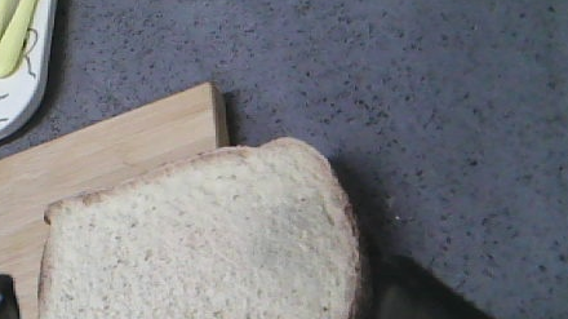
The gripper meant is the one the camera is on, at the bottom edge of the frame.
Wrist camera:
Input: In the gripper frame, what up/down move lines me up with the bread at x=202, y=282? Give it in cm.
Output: 6.3 cm down.
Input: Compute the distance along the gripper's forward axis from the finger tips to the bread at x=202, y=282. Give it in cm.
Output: 10.7 cm forward.
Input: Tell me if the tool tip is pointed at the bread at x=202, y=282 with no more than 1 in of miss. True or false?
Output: False
